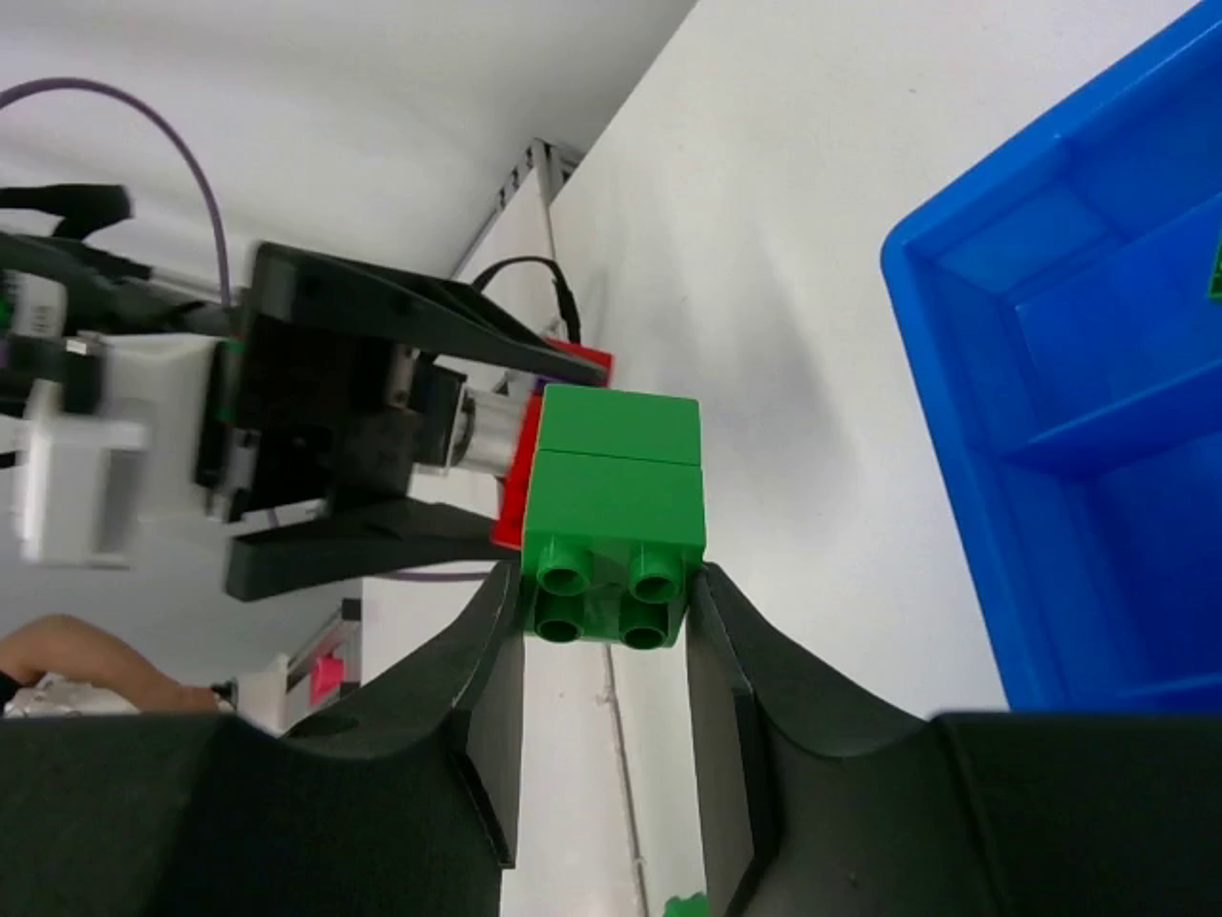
### Work out how far the green brick at (592, 421) is from the camera's viewpoint. In centimetres, please. Just the number.
15

### If you measured the green brick at (592, 421) with a tape, what would you get along its longest side? In centimetres, please. Just the number.
3

